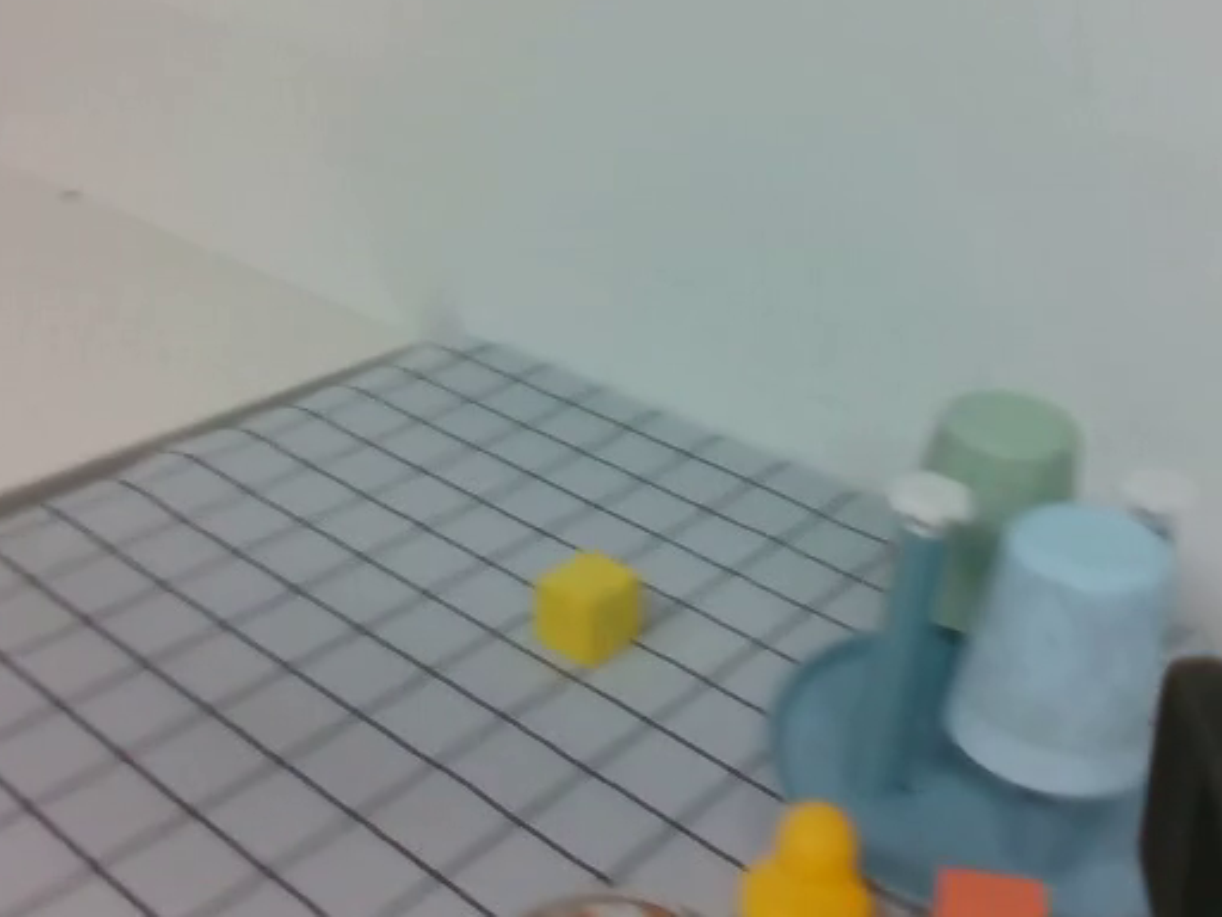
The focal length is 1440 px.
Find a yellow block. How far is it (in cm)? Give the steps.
Pixel: (585, 595)
Edges: (588, 552), (588, 662)
Apparent span = 662 − 552 = 110 px
Physical span ≈ 4.9 cm
Distance = focal length × physical span / apparent span = 1440 × 4.9 / 110 = 64.1 cm
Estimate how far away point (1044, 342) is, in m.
0.632
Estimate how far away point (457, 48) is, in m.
0.813
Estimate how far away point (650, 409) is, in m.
0.805
